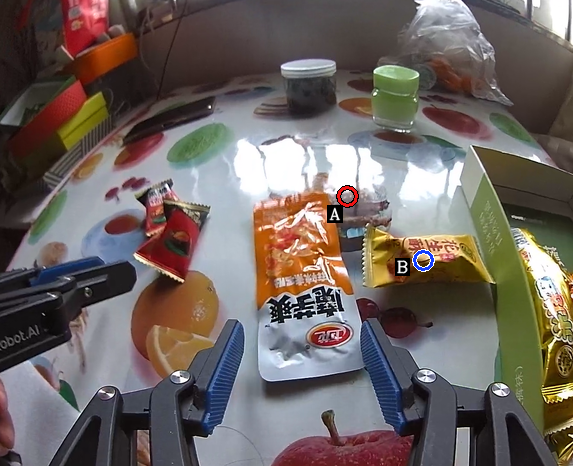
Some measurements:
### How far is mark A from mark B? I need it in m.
0.083

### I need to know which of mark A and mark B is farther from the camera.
mark A

